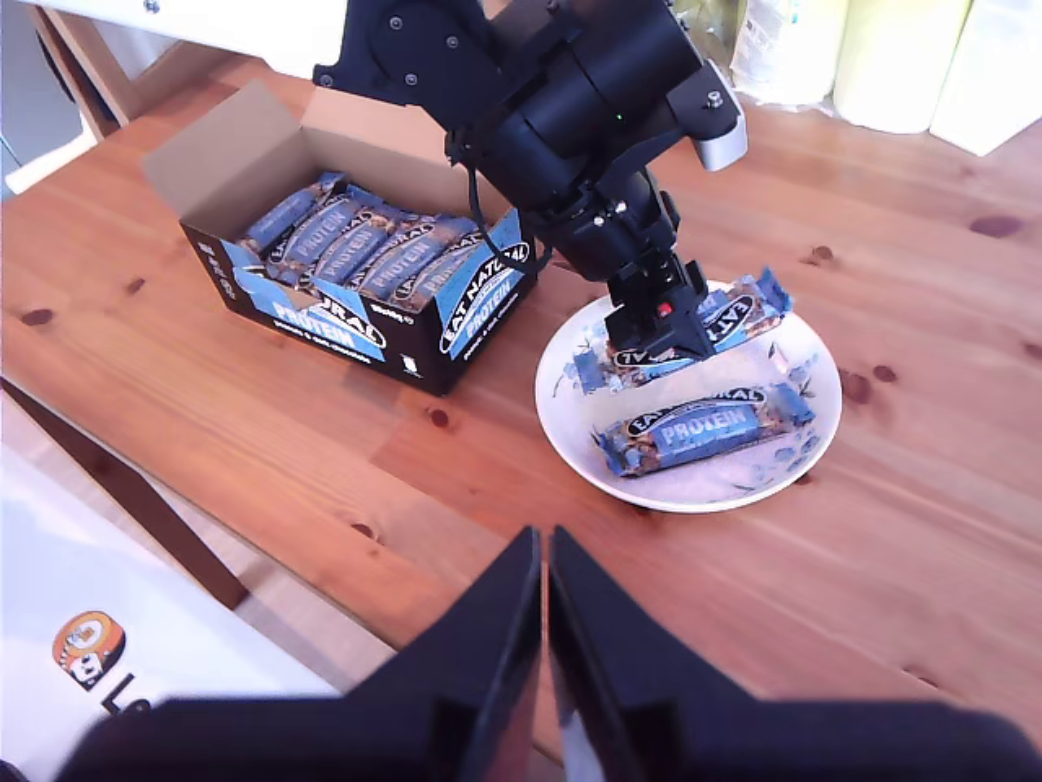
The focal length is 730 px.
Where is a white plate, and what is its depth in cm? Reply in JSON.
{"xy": [728, 481], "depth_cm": 46.0}
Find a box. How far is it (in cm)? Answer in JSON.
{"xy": [236, 162], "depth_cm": 59.5}
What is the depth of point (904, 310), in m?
0.549
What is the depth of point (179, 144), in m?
0.572
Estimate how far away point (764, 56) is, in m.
0.702
